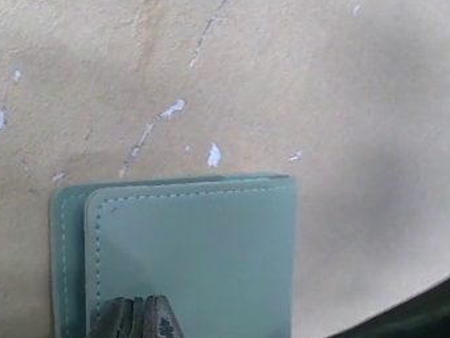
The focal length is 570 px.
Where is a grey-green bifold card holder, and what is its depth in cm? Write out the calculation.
Pixel: (189, 237)
Edges: (52, 274), (291, 274)
Span in the image = 291 - 52 = 239 px
True span ≈ 7.3 cm
Depth = focal length · true span / span in the image = 570 · 7.3 / 239 = 17.4 cm
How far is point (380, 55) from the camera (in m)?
0.219
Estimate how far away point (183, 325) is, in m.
0.162
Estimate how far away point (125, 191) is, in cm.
15.3
